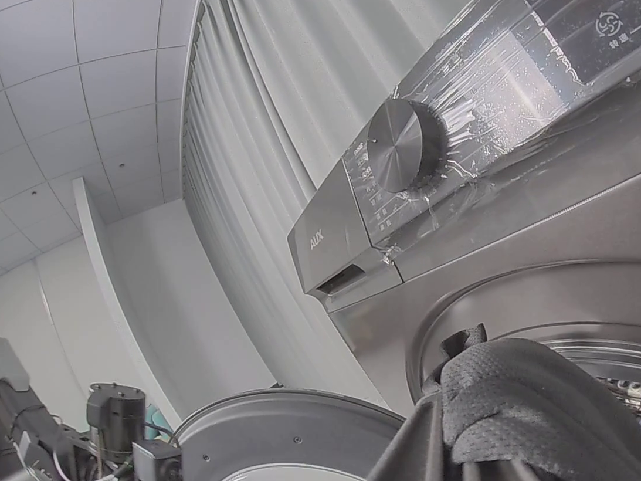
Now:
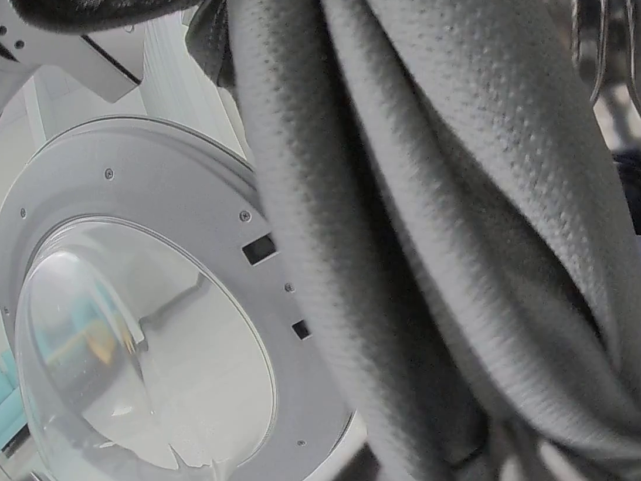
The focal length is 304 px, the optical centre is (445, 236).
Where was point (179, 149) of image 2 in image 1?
[353, 422]
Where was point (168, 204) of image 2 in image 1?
[350, 455]
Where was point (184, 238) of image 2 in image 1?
[364, 473]
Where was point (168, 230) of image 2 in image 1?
[351, 470]
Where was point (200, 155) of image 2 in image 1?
[369, 422]
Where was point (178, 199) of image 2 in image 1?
[358, 452]
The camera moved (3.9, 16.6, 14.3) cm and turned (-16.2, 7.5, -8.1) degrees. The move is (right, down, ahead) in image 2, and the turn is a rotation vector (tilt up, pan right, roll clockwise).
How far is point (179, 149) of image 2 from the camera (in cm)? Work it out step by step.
Same point in image 1: (353, 422)
Lens distortion: too large to triangulate
Depth by eye: about 18.3 cm
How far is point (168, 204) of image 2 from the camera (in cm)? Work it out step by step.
Same point in image 1: (350, 455)
Lens distortion: too large to triangulate
Depth by eye: about 18.5 cm
